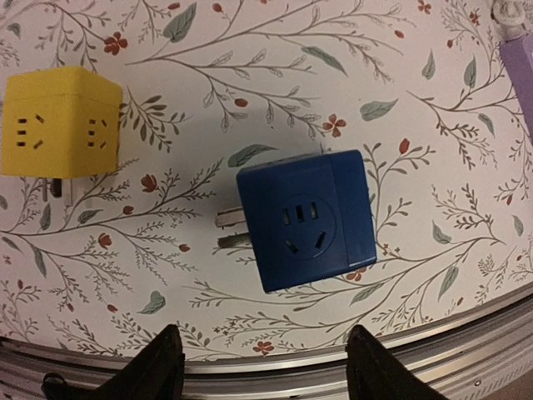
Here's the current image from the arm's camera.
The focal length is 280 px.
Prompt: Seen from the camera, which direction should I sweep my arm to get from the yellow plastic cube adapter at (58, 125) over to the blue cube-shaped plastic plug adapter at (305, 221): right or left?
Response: right

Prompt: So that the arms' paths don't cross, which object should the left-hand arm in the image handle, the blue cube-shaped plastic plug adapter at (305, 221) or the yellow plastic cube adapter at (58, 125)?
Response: the yellow plastic cube adapter

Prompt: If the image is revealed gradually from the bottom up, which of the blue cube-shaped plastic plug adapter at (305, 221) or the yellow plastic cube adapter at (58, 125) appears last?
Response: the yellow plastic cube adapter

